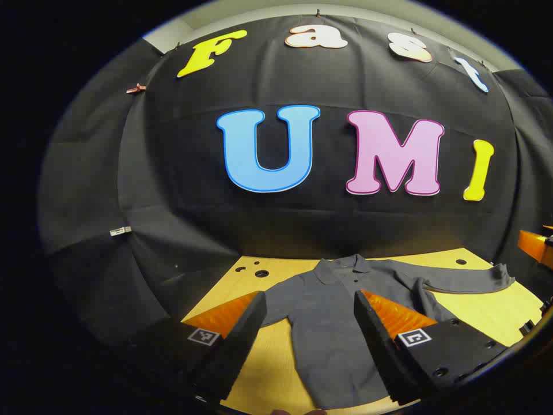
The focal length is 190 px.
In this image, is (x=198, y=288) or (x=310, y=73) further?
(x=198, y=288)

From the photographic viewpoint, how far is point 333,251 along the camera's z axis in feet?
2.21

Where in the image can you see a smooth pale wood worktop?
(478, 311)

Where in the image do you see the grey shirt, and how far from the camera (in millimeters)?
(323, 323), 343 millimeters

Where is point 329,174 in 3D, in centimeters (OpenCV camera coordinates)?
(16.0, -11.6, 53.7)

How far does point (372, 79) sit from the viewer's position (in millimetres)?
370

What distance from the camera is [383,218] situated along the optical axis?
556 millimetres

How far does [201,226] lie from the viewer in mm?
737

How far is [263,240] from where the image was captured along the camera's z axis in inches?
28.36

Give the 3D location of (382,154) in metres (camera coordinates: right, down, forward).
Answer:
(0.308, -0.186, 0.464)

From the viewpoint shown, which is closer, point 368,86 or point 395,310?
point 395,310

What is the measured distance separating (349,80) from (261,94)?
0.28 meters

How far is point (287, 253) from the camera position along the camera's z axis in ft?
2.41

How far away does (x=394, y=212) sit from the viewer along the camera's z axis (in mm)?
533

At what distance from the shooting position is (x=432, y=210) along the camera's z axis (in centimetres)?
48.8

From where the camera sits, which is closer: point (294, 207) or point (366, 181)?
point (366, 181)

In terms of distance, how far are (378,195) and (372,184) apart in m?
0.05

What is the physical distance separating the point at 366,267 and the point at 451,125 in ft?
2.21

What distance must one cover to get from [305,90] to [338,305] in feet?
2.33
